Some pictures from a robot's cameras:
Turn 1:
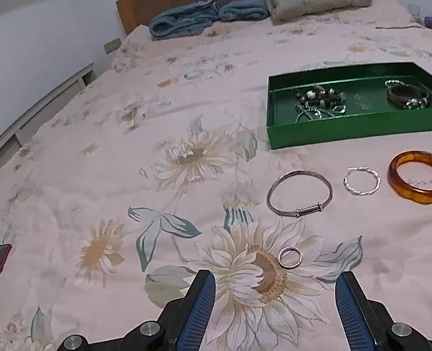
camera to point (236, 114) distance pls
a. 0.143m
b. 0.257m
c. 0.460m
c.
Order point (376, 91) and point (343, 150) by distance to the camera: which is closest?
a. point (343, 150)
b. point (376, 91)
a.
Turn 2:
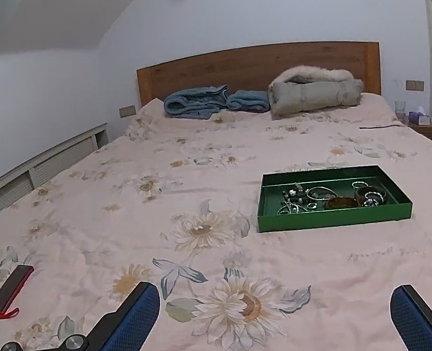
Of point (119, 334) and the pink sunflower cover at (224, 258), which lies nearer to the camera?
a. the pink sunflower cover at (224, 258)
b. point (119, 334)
b.
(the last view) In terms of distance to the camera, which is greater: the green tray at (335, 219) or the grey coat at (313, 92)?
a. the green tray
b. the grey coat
b.
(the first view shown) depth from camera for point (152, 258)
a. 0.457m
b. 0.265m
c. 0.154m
b.
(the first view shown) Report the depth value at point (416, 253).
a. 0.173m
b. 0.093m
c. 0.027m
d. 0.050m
a.
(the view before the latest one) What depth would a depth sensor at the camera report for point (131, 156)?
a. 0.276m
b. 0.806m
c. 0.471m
c.
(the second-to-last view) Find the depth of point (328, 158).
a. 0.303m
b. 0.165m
a.
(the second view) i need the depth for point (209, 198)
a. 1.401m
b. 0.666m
b.
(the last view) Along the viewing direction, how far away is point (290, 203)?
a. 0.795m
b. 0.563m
b.
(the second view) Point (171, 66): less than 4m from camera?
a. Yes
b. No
a.
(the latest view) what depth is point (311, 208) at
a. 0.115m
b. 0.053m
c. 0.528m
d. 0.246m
c.
